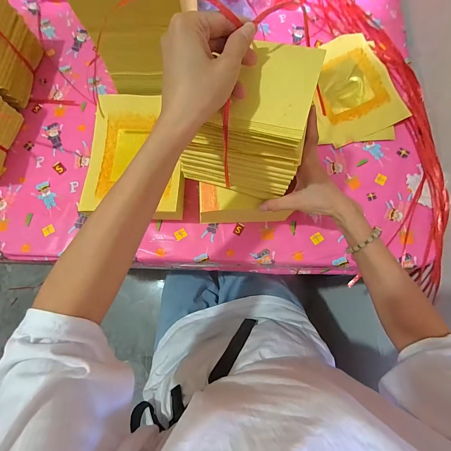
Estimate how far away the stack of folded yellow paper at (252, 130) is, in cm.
34.1
